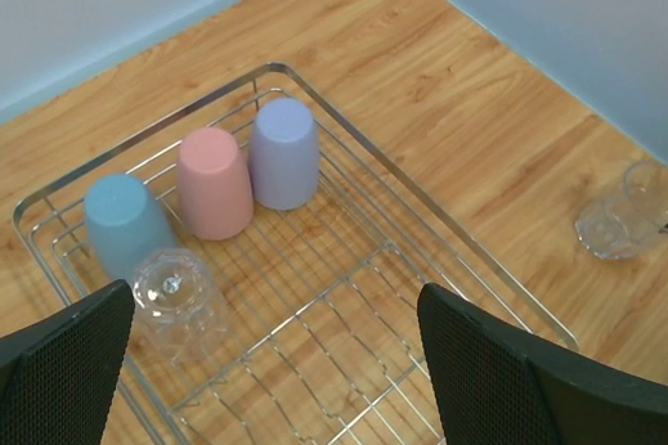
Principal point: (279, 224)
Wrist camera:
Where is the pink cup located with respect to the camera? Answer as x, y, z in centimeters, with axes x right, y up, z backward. (-5.6, 3.9, -43.7)
